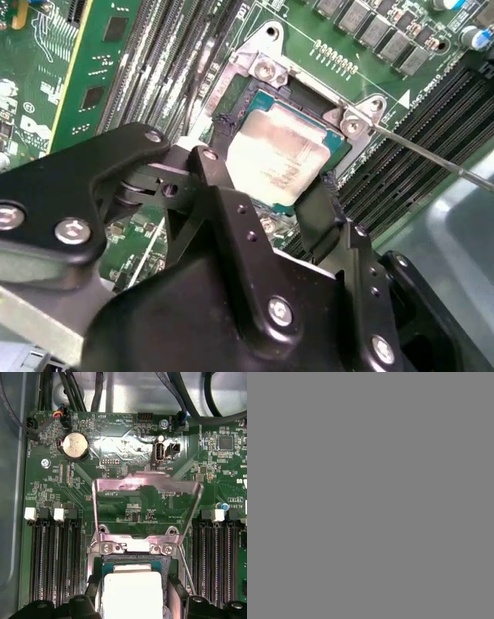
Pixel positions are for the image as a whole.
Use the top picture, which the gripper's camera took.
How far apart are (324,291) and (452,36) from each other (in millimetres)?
113

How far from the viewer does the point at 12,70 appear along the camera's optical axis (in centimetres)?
13.7

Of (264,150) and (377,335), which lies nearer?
(377,335)

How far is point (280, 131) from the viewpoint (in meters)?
0.134

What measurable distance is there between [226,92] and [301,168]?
4.8 cm

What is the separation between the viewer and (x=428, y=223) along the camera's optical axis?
0.532 ft

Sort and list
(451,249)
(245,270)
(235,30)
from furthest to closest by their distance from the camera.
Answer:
(451,249), (235,30), (245,270)

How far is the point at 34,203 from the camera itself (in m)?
0.062

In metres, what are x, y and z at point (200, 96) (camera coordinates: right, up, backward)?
(-0.020, 0.039, -0.138)

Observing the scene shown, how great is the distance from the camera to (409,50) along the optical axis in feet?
0.396

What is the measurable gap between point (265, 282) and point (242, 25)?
101 millimetres

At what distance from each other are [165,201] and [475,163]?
0.151 m

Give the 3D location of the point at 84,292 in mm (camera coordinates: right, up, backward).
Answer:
(-33, -22, -62)

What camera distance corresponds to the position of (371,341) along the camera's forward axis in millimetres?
69

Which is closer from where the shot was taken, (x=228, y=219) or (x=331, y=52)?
(x=228, y=219)

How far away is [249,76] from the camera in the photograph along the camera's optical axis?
0.133 metres

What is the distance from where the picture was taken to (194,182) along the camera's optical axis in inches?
4.09
